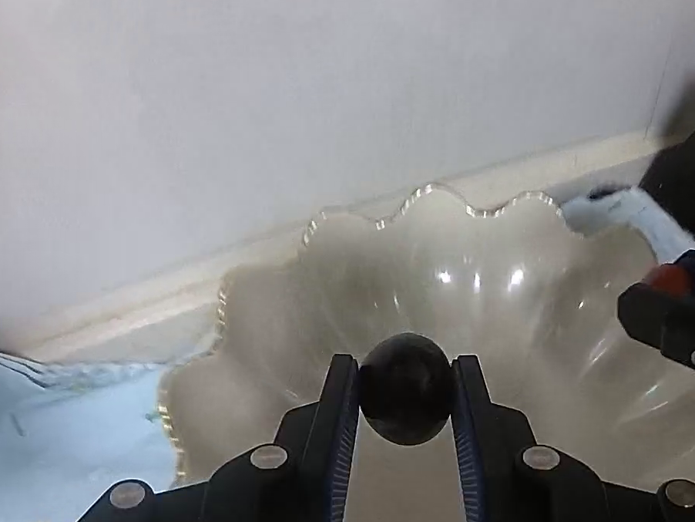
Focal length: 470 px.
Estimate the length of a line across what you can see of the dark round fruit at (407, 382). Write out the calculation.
Physical size ≈ 3.0 cm
Endpoints: (407, 332), (407, 446)
Apparent size = 446 - 332 = 114 px
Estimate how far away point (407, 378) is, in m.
0.11
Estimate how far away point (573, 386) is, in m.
0.25
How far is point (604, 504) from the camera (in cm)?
6.3
